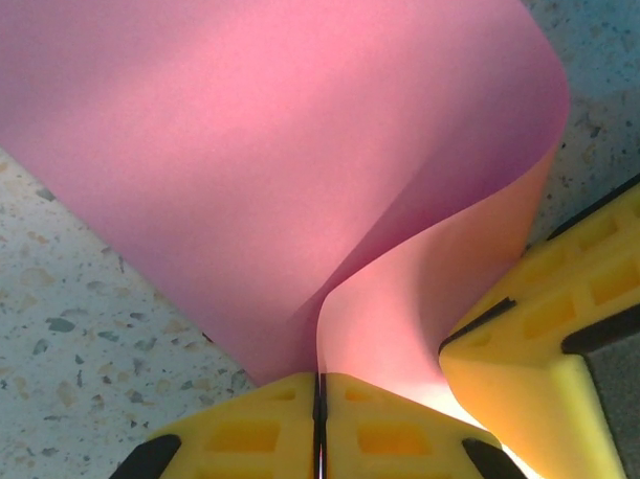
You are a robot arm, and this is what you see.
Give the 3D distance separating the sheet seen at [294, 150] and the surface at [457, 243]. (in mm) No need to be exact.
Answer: 43
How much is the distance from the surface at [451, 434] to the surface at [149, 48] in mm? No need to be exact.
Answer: 87
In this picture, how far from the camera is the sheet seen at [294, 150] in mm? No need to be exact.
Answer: 85
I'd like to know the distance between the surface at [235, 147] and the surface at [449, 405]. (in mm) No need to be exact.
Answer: 79
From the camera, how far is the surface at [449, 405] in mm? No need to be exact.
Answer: 99
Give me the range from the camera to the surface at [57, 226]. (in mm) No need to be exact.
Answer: 79
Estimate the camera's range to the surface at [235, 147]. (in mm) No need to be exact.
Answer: 83
